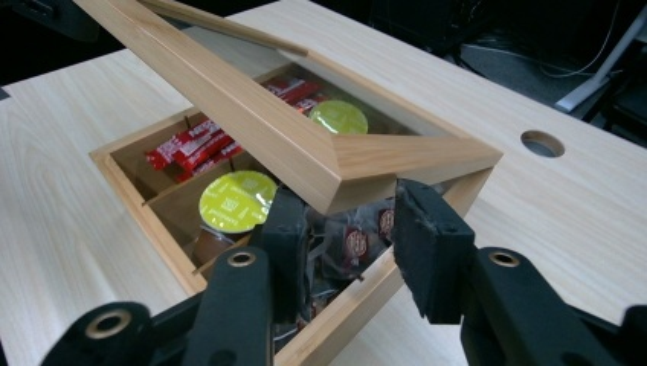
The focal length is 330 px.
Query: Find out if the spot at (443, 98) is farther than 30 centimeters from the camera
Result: yes
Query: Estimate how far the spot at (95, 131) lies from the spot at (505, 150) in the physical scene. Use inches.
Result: Somewhere around 19.1 inches.
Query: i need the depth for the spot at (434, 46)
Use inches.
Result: 67.5 inches or so.
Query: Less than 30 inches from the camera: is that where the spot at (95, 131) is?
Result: yes
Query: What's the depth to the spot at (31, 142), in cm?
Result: It's roughly 37.3 centimeters from the lens.
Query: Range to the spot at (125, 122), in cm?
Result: Depth: 40.2 centimeters.
